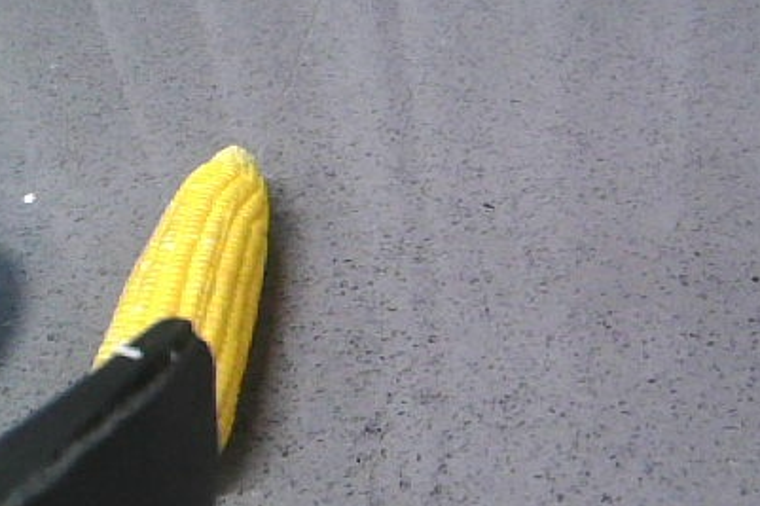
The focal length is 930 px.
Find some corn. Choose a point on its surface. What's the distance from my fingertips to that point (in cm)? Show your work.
Where the fingertips would meet: pixel (513, 378), depth: about 11.7 cm
Corn: pixel (198, 271), depth: about 34.8 cm
Forward = object depth - fingertip depth = 34.8 - 11.7 = 23.1 cm
Right of the fingertips: about -11.1 cm
Down from the fingertips: about 2.4 cm
Total distance = sqrt(forward^2 + right^2 + down^2) = sqrt(23.1^2 + (-11.1)^2 + 2.4^2) = 25.7 cm
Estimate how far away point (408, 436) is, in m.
0.335
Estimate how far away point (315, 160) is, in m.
0.487
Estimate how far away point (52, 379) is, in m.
0.367
